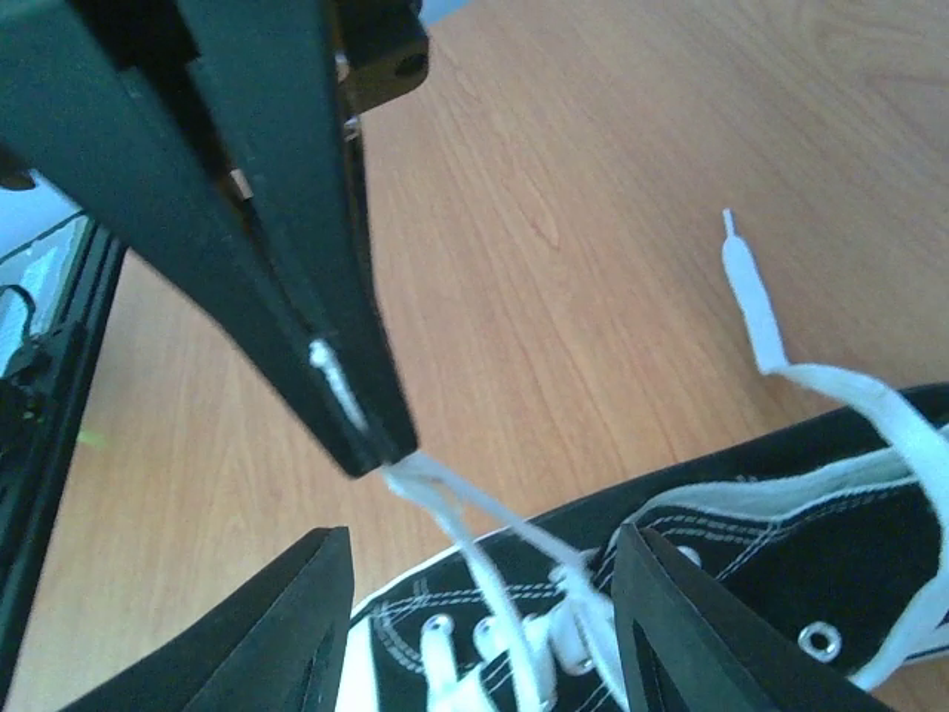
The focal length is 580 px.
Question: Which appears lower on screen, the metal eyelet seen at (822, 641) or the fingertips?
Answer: the metal eyelet seen at (822, 641)

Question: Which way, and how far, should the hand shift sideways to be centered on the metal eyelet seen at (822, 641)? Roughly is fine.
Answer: 8 centimeters right

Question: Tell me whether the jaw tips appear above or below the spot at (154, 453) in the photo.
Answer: below

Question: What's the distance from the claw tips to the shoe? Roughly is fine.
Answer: 10 centimeters

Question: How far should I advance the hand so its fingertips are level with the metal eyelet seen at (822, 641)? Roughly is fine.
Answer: 2 centimeters

